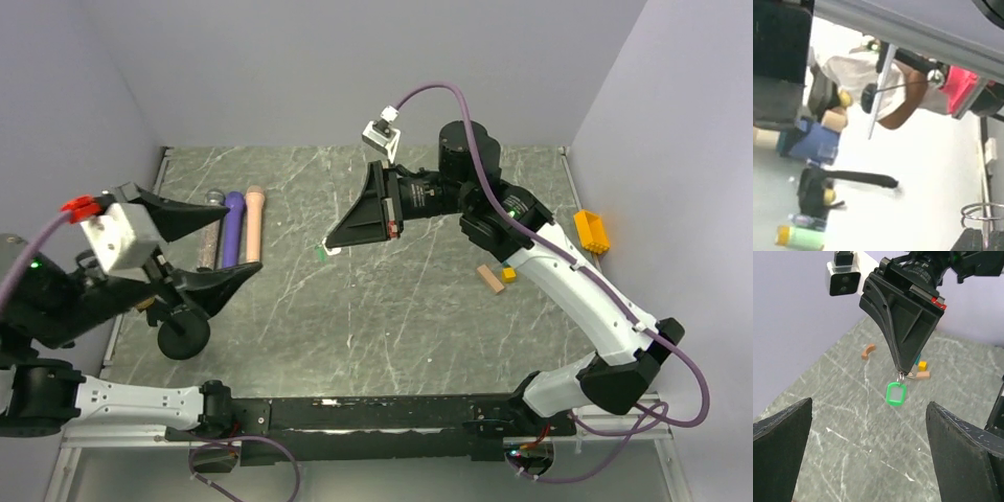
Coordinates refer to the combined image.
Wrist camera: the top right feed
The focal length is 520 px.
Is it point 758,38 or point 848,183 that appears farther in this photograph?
point 848,183

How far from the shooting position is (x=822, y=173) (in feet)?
9.316

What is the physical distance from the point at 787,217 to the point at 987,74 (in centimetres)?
224.9

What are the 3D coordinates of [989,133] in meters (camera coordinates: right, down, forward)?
(0.721, 0.046, 3.329)

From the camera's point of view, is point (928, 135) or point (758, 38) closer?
point (758, 38)

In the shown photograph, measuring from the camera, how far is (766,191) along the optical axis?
2.941 metres

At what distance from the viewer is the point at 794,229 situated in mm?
2662

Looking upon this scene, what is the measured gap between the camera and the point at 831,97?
319.7 centimetres

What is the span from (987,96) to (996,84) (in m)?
0.132

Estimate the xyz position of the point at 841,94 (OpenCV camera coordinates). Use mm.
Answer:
(-203, -181, 3232)

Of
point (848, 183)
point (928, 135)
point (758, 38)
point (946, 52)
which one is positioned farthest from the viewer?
point (928, 135)

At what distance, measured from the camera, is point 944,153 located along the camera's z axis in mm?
3142

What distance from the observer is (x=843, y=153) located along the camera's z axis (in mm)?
2960

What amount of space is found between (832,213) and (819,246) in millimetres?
190

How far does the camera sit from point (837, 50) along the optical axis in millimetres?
1595

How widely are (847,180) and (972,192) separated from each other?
747 mm

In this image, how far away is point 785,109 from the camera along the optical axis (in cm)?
23.9
